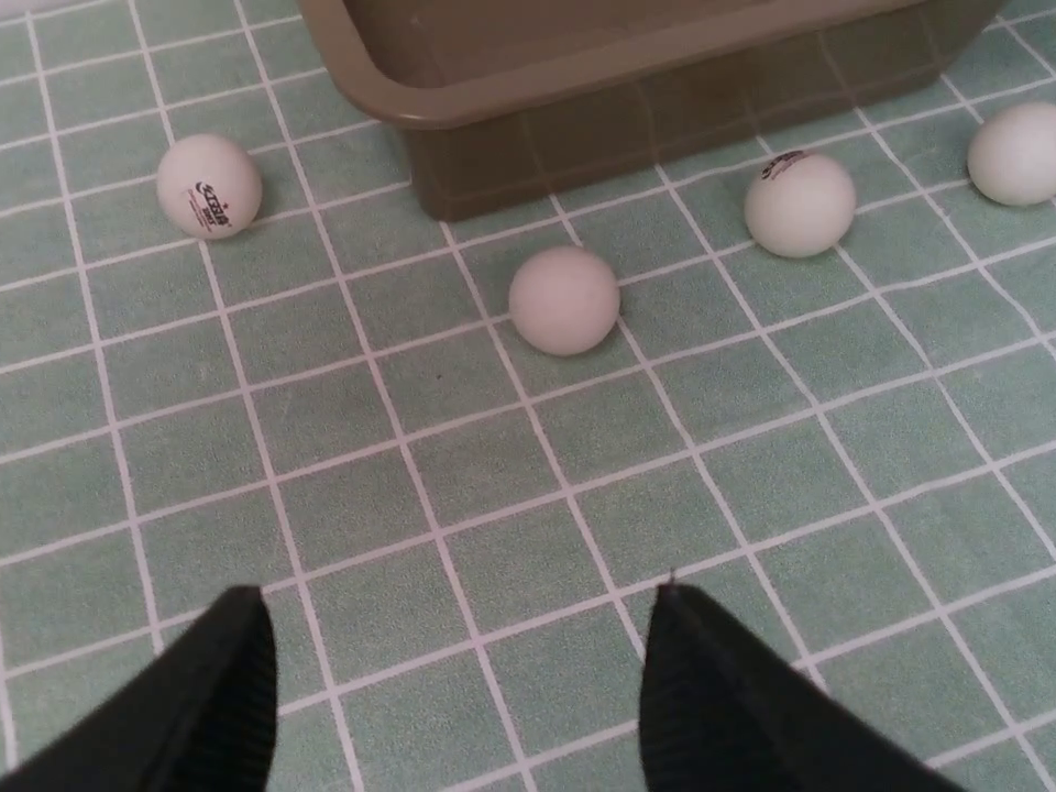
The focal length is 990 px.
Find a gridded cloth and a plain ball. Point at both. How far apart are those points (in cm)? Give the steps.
Gridded cloth: pixel (85, 419), depth ≈ 36.0 cm
Plain ball: pixel (563, 293), depth ≈ 34.7 cm
Offset across the image ≈ 17.7 cm
Depth offset = 36.0 - 34.7 = 1.3 cm
Distance = sqrt(offset across the image^2 + depth offset^2) = sqrt(17.7^2 + 1.3^2) = 17.7 cm
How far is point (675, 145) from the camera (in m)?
0.409
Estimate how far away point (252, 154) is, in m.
0.428
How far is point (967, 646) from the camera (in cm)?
31.4
